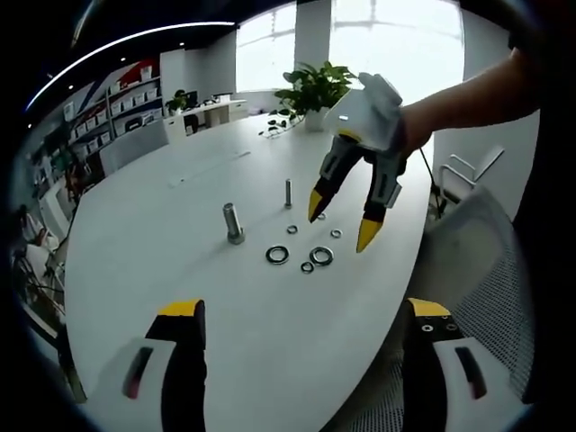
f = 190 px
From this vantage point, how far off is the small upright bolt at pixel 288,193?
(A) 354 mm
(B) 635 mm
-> A
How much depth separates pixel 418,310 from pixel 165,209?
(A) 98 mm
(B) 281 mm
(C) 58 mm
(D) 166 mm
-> B
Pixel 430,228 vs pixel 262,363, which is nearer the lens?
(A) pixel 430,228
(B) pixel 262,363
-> B
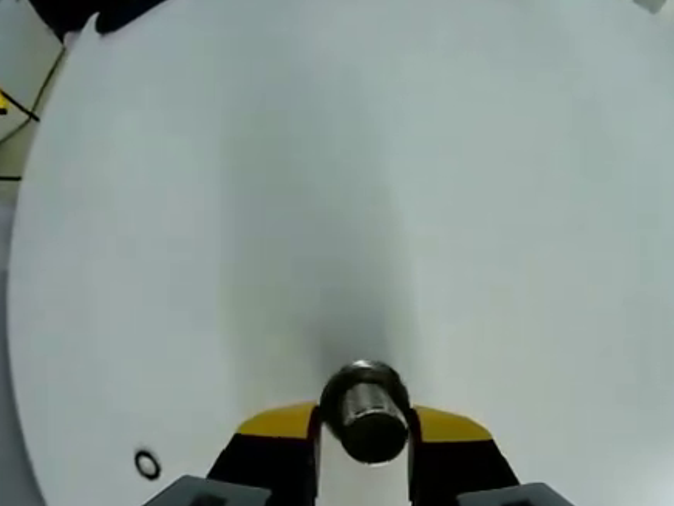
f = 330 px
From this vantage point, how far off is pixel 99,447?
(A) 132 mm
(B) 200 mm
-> A
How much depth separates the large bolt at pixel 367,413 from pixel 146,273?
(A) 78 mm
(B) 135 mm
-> A
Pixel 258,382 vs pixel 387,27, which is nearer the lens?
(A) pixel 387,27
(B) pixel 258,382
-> B
